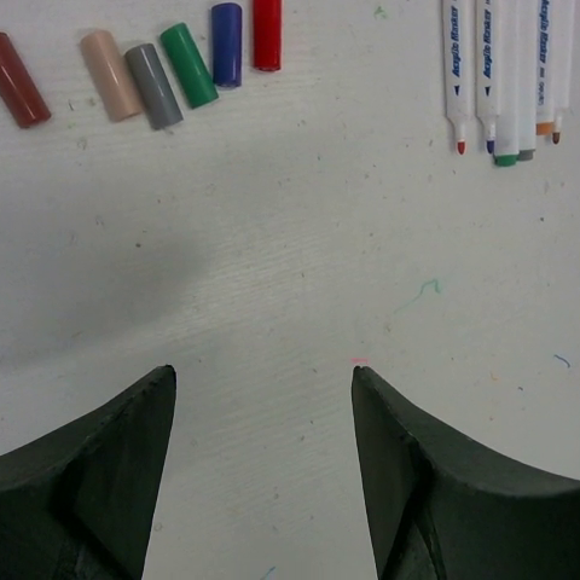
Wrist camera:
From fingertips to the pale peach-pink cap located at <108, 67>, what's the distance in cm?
12.8
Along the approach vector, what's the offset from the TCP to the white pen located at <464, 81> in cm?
16.3
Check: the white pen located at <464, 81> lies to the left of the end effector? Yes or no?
no
